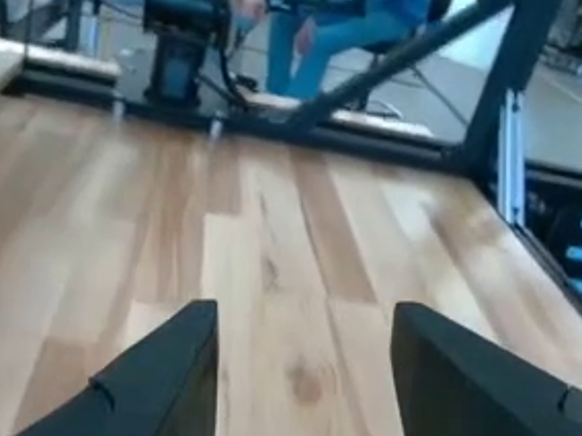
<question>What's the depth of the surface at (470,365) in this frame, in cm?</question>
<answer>8.2 cm</answer>
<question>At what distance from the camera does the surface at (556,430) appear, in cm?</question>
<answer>6.6 cm</answer>
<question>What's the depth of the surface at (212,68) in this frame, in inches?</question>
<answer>29.2 in</answer>
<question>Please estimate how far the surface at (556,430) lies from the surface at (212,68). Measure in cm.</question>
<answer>71.1 cm</answer>
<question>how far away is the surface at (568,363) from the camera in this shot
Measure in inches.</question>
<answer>19.2 in</answer>
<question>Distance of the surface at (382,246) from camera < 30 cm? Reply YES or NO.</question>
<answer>NO</answer>
